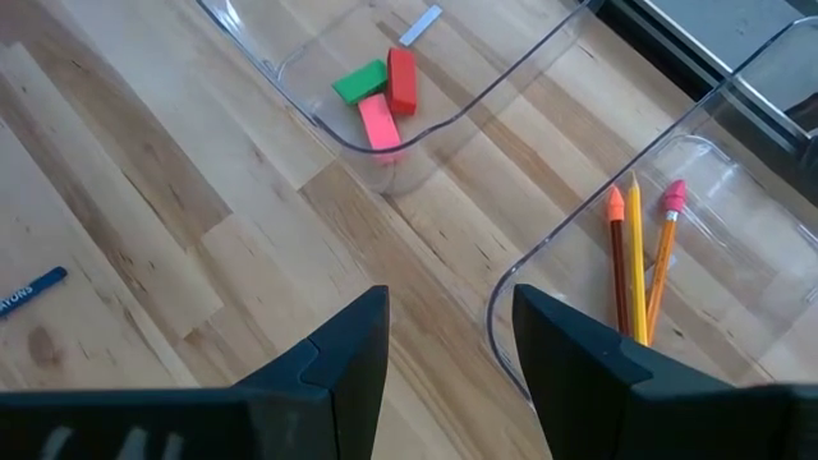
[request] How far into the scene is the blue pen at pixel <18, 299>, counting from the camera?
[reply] ~284mm
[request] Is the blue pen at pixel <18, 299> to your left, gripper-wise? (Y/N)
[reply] Y
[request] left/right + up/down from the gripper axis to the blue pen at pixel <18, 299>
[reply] 286mm to the left / 88mm down
